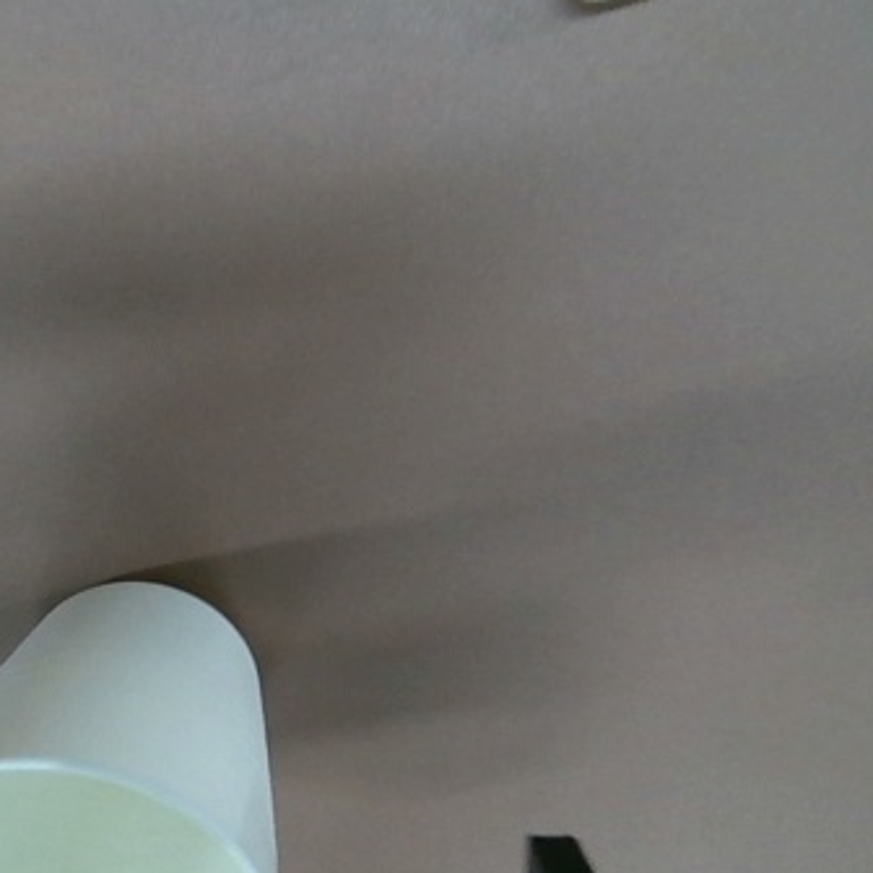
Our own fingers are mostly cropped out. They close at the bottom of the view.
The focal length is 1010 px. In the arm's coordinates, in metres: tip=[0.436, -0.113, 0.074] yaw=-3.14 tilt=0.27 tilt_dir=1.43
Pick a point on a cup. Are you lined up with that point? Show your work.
Cup: pixel (105, 767)
Spot straight below the gripper: (252, 834)
Offset right in the picture ≈ -0.023 m
Offset up in the picture ≈ 0.016 m
Picture right, in the arm's axes = (cos(yaw), sin(yaw)) = (cos(-3.14), sin(-3.14)) = (-1.000, -0.002)
Picture up, in the arm's axes = (-sin(yaw), cos(yaw)) = (0.002, -1.000)
Move = offset right × picture right + offset up × picture up = -0.023 × (-1.000, -0.002) + 0.016 × (0.002, -1.000) = (0.023, -0.016) m
Target = tip + move = (0.436, -0.113) + (0.023, -0.016) = (0.459, -0.129) m
Distance to move = √(0.023² + (-0.016)²) = 0.028 m
Lined up (within 0.02 m)? 0.028 ≥ 0.02, so no
